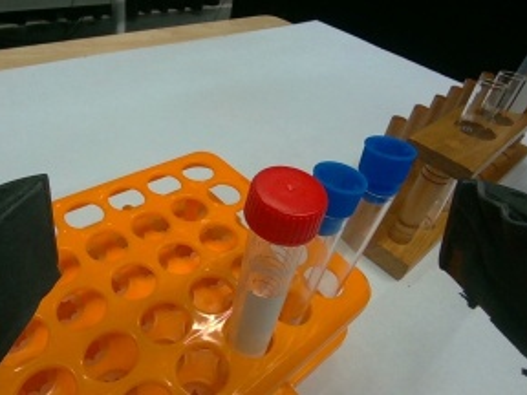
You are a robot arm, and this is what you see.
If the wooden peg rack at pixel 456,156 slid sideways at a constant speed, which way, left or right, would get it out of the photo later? left
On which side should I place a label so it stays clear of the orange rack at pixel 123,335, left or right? right
